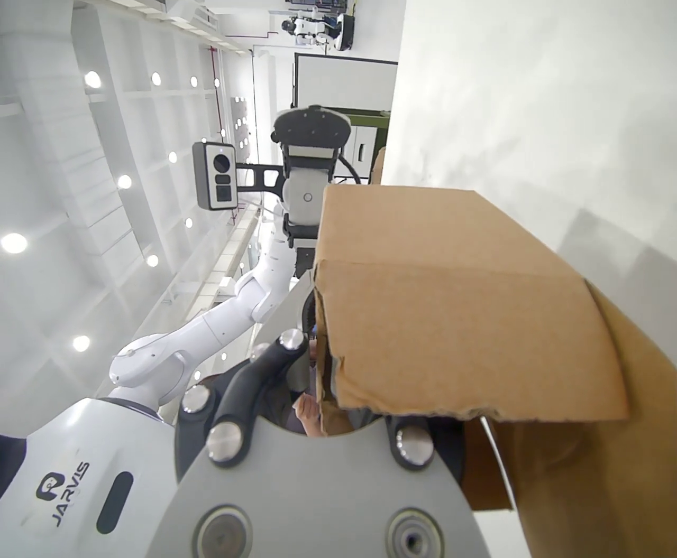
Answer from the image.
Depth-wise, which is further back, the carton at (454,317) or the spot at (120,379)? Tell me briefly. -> the spot at (120,379)
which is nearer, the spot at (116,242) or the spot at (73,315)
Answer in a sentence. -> It's the spot at (73,315).
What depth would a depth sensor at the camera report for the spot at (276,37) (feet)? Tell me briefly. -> Looks like 18.1 feet.
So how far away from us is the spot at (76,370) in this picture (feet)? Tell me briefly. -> Roughly 11.9 feet.
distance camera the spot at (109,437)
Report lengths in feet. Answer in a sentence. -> The spot at (109,437) sits about 1.1 feet away.
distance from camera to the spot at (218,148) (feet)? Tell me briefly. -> Maybe 0.8 feet.
